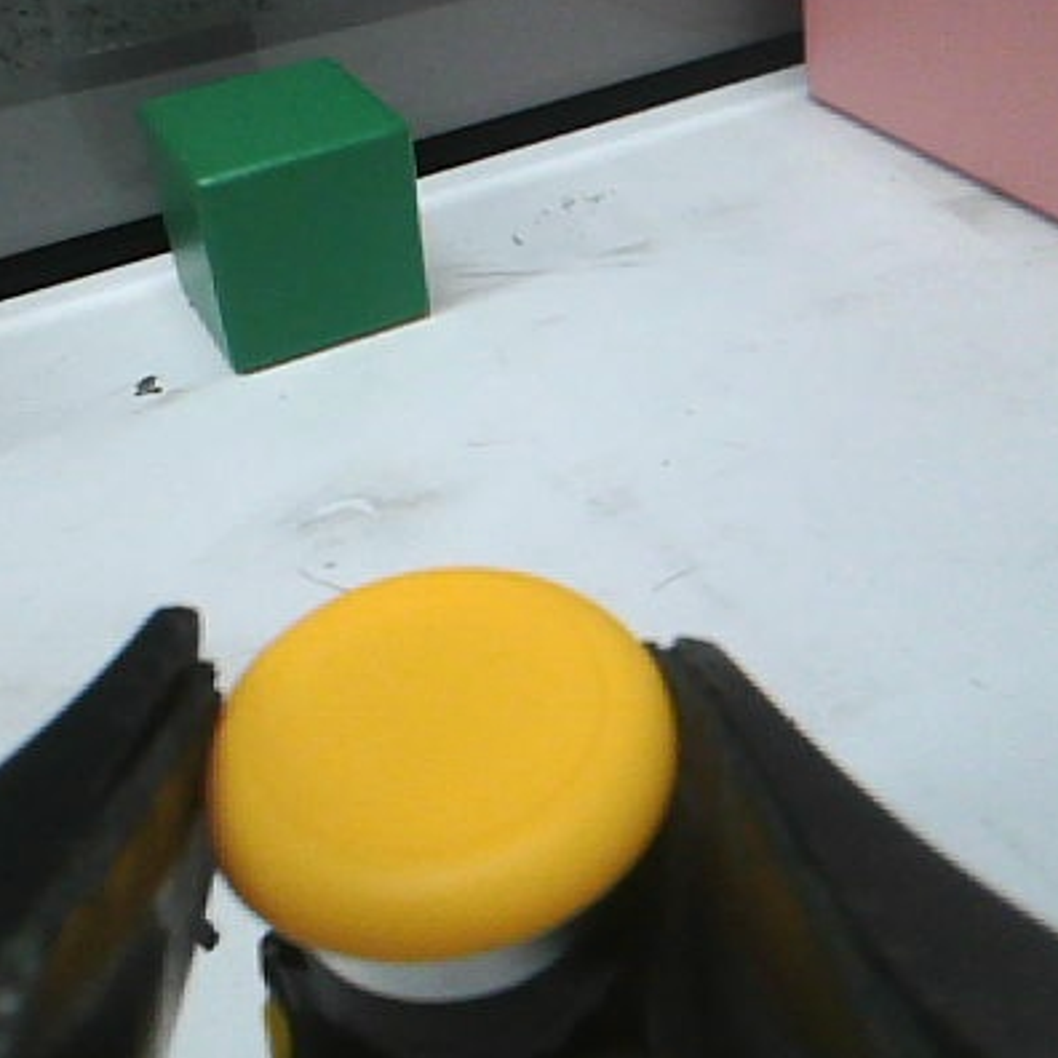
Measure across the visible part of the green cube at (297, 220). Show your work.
True size ≈ 6.5 cm
Edges: (259, 73), (330, 342)
Apparent size = √((330 - 259)² + (342 - 73)²) = 278 px
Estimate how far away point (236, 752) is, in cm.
10.5
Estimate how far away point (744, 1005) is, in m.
0.091
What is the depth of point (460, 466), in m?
0.262
